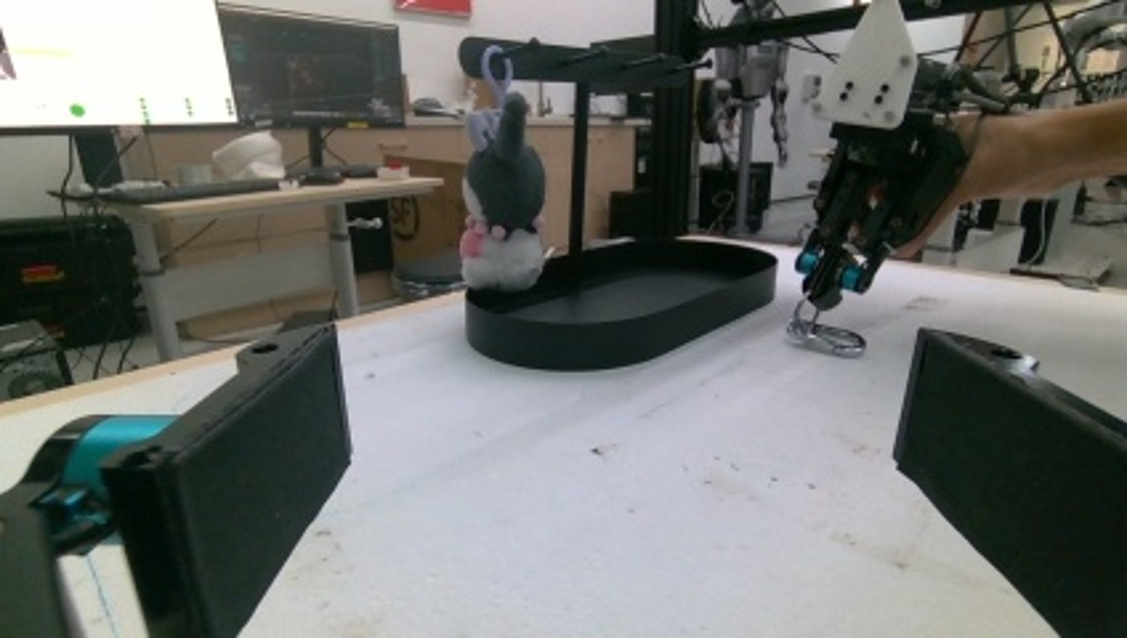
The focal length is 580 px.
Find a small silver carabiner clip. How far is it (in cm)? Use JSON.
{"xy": [838, 341], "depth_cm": 35.9}
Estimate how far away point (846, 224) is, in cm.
38.0
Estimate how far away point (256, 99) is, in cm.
167.0
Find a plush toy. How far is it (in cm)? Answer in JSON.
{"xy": [503, 184], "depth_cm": 36.6}
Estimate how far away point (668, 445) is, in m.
0.26
